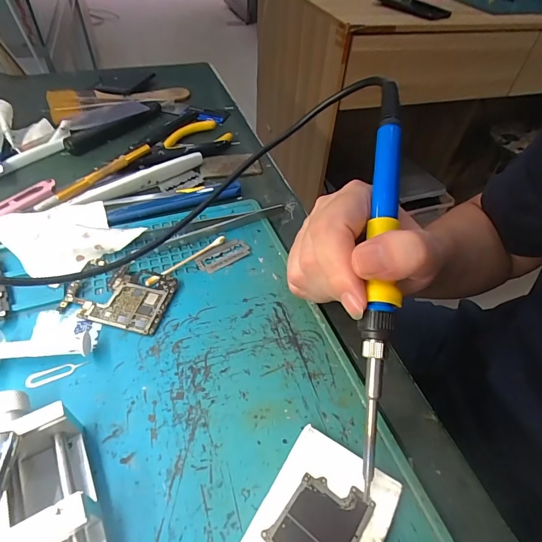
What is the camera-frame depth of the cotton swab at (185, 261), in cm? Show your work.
Opposite edges: (145, 284), (225, 237)
Real size parallel to the image plane ~ 6.9 cm
Size in pixels = sqrt((225 - 145)**2 + (284 - 237)**2) = 93 px
Focal length ~ 360 px
Distance from the camera = focal length * real size / size in pixels = 360 * 6.9 / 93 = 26.7 cm
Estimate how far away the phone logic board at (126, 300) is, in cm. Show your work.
Opposite edges: (68, 285), (166, 310)
Real size parallel to the image plane ~ 6.9 cm
Size in pixels = sqrt((166 - 68)**2 + (310 - 285)**2) = 101 px
Distance from the camera = focal length * real size / size in pixels = 360 * 6.9 / 101 = 24.6 cm
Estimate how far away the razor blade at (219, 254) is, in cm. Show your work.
Opposite edges: (198, 269), (246, 243)
Real size parallel to the image plane ~ 4.1 cm
Size in pixels = sqrt((246 - 198)**2 + (269 - 243)**2) = 55 px
Distance from the camera = focal length * real size / size in pixels = 360 * 4.1 / 55 = 26.8 cm
